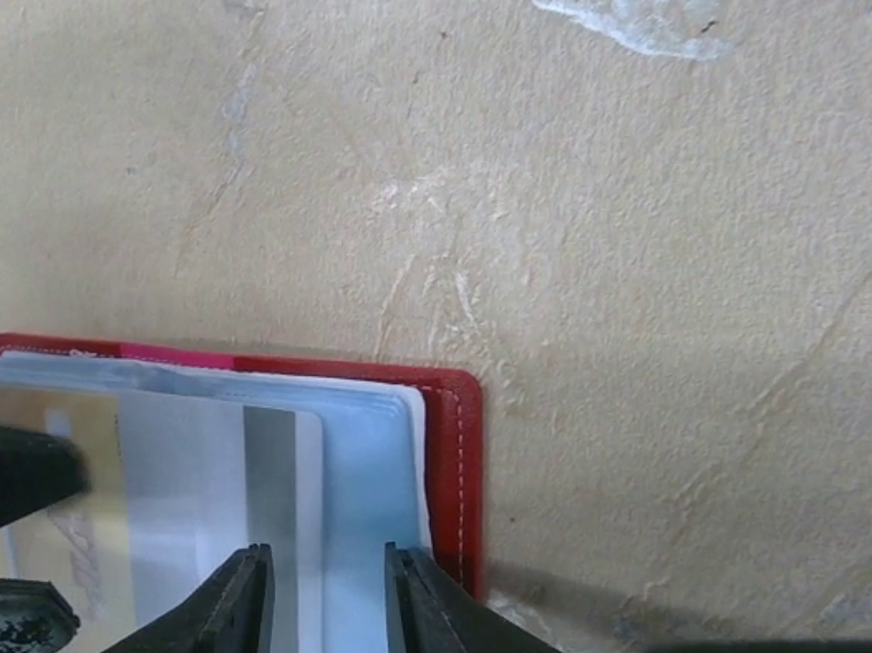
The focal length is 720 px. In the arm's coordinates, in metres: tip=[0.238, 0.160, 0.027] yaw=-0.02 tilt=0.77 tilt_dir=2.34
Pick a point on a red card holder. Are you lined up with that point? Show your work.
Red card holder: at (451, 390)
Going straight down, the gripper lands at: (376, 550)
Gap right in the image: about 0.018 m
Gap up in the image: about 0.039 m
Image right, in the arm's axes = (cos(yaw), sin(yaw)) = (cos(-0.02), sin(-0.02)) = (1.000, -0.020)
Image up, in the arm's axes = (-sin(yaw), cos(yaw)) = (0.020, 1.000)
Move = gap right * image right + gap up * image up = 0.018 * (1.000, -0.020) + 0.039 * (0.020, 1.000) = (0.019, 0.039) m
Target = tip + move = (0.238, 0.160) + (0.019, 0.039) = (0.257, 0.199) m
Length of the move = sqrt(0.019^2 + 0.039^2) = 0.043 m
Lined up (within 0.02 m)? 0.043 >= 0.02, so no
